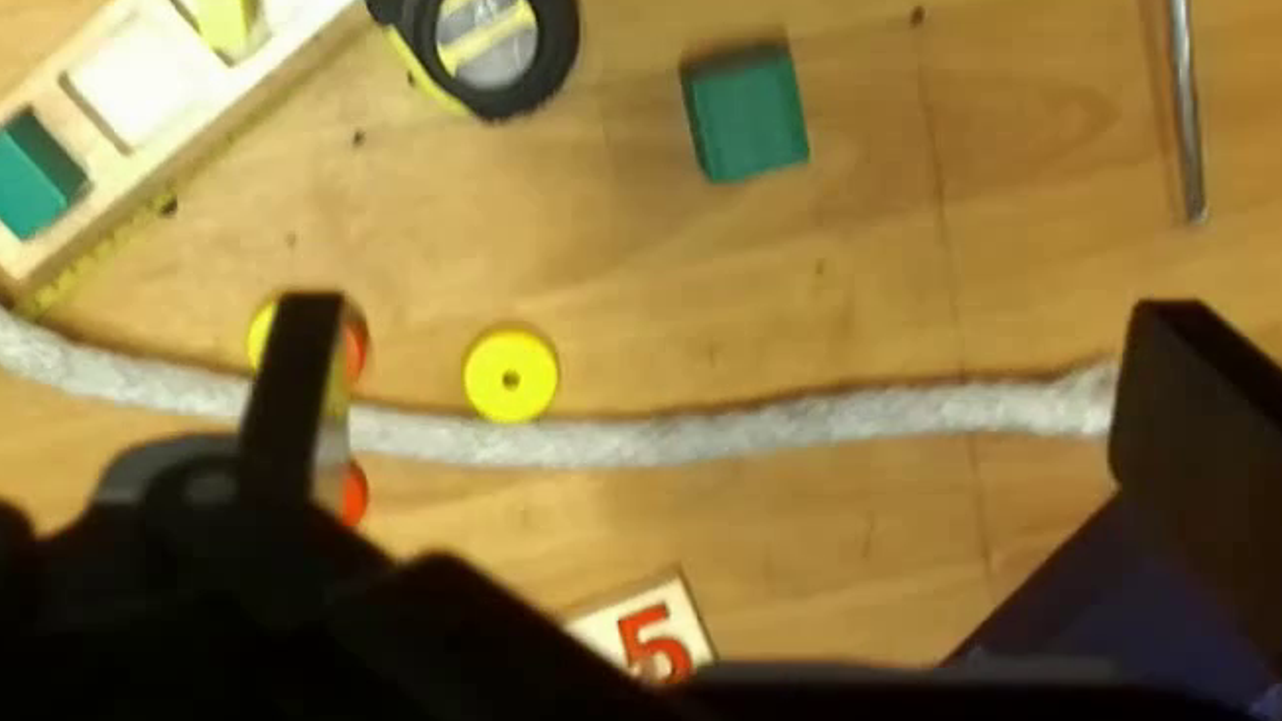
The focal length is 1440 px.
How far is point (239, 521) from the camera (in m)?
0.111
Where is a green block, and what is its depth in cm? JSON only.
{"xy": [24, 176], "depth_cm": 51.2}
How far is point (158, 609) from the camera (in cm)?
11.1
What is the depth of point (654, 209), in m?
0.556
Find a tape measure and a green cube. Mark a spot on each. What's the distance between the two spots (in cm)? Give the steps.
Tape measure: at (491, 32), depth ≈ 50.2 cm
Green cube: at (745, 113), depth ≈ 51.8 cm
Offset in the image plane ≈ 9.5 cm
Depth offset = 51.8 - 50.2 = 1.6 cm
Distance = √(offset in the image plane² + depth offset²) = √(9.5² + 1.6²) = 9.6 cm
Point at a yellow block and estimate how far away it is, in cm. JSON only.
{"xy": [225, 8], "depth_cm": 50.8}
